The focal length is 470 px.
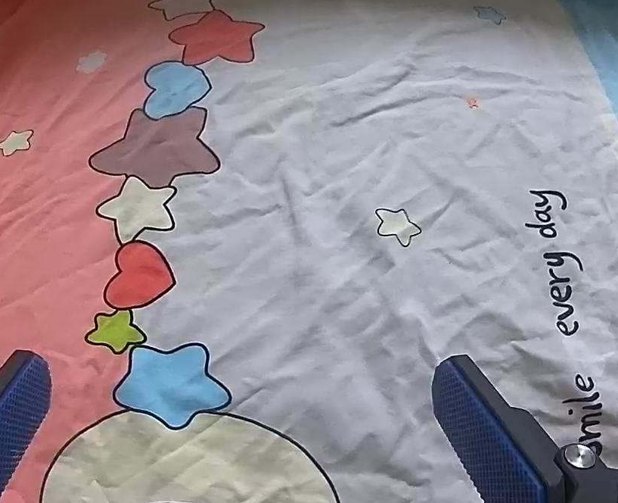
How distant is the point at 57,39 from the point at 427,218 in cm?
37.2

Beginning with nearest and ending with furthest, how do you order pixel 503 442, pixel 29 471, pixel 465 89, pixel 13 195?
1. pixel 503 442
2. pixel 29 471
3. pixel 13 195
4. pixel 465 89

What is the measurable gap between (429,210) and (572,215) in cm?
12.6

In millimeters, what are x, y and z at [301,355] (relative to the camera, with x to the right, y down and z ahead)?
(-4, 62, 275)

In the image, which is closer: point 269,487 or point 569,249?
point 269,487

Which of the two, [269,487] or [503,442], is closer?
[503,442]

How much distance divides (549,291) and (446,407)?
0.777 ft

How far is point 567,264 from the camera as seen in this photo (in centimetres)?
31.1

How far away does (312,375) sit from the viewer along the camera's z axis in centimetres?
27.1

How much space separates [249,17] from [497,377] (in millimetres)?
362

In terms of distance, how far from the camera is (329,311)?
28.7 cm

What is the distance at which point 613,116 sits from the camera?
377mm

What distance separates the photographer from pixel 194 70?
0.359 meters

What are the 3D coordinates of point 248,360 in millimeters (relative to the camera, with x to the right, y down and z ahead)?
(-35, 66, 273)

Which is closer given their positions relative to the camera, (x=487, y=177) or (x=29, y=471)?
(x=29, y=471)

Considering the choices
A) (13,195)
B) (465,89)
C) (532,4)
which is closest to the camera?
(13,195)

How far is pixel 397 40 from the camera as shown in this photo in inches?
15.21

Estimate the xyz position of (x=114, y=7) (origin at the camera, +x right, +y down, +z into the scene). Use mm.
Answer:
(-188, -243, 389)

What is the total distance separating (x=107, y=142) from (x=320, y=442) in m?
0.262

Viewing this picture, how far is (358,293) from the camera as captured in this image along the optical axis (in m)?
0.293

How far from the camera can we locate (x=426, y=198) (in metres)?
0.324

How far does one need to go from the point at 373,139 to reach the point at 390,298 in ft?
0.405

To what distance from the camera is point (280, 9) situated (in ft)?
1.301
